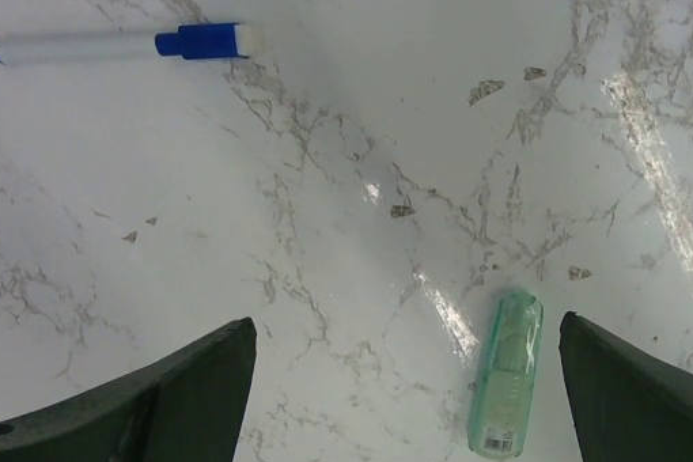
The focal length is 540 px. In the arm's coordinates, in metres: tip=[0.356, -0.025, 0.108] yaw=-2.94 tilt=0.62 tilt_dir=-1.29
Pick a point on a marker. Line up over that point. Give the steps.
Marker: pixel (193, 41)
Going straight down, the gripper lands at: (420, 247)
Offset right in the image ≈ -0.088 m
Offset up in the image ≈ 0.086 m
Image right, in the arm's axes = (cos(yaw), sin(yaw)) = (cos(-2.94), sin(-2.94)) = (-0.980, -0.200)
Image up, in the arm's axes = (-sin(yaw), cos(yaw)) = (0.200, -0.980)
Move = offset right * image right + offset up * image up = -0.088 * (-0.980, -0.200) + 0.086 * (0.200, -0.980) = (0.103, -0.067) m
Goal = tip + move = (0.356, -0.025) + (0.103, -0.067) = (0.459, -0.092) m
Distance to move = sqrt(0.103^2 + (-0.067)^2) = 0.123 m
Lined up before the move (within 0.02 m)? 0.123 >= 0.02, so no
